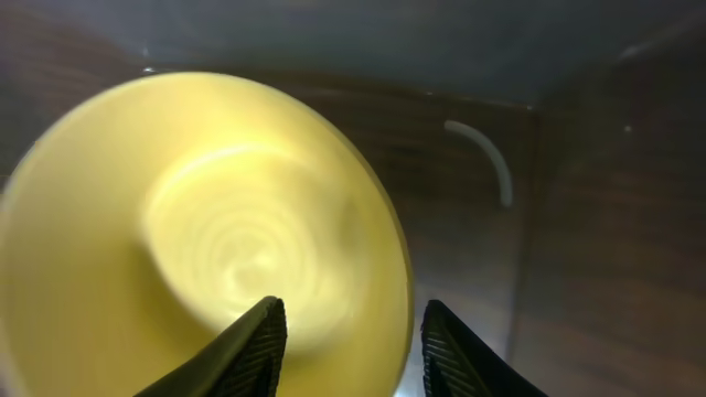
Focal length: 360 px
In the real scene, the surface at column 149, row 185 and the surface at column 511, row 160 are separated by 131 mm, point to point.
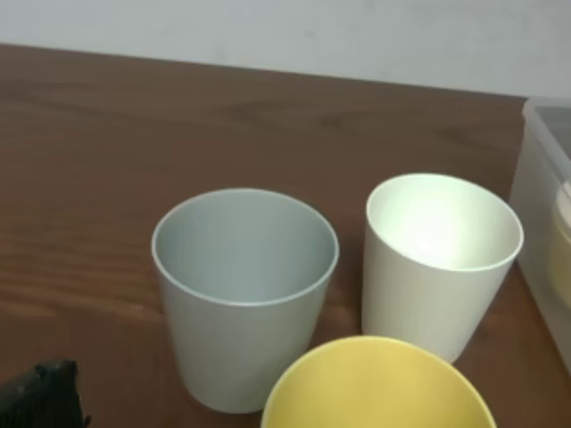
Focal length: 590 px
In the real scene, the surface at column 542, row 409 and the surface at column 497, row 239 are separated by 91 mm, point to point.
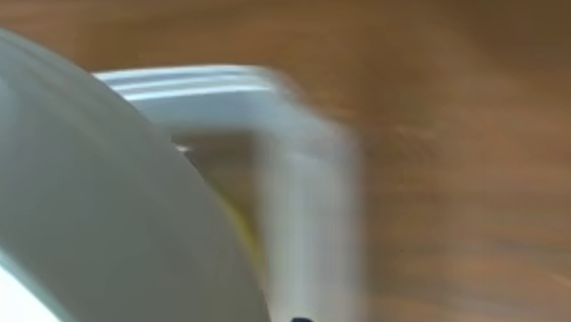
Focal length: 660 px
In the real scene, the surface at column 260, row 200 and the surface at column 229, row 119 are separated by 46 mm, point to point.
